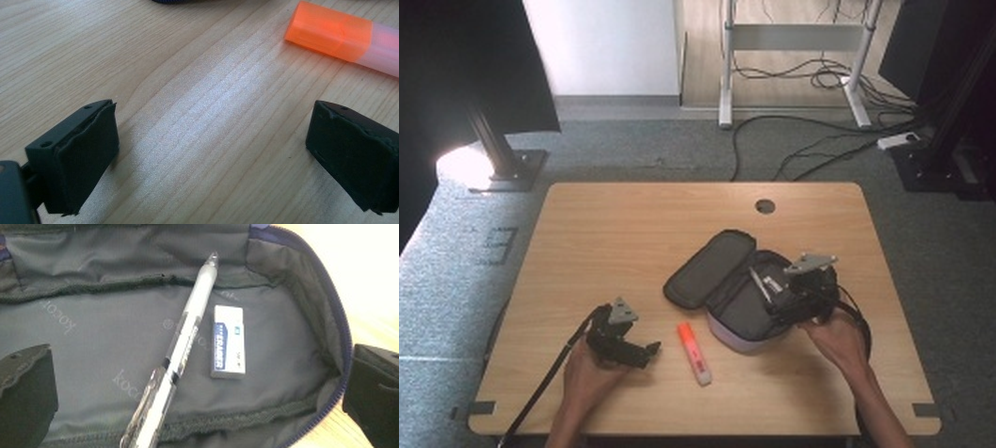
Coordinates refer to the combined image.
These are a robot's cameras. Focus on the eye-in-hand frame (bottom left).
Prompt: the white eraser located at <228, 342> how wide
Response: Close to 1.6cm.

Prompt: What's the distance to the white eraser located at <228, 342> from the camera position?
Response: 16.6cm, roughly.

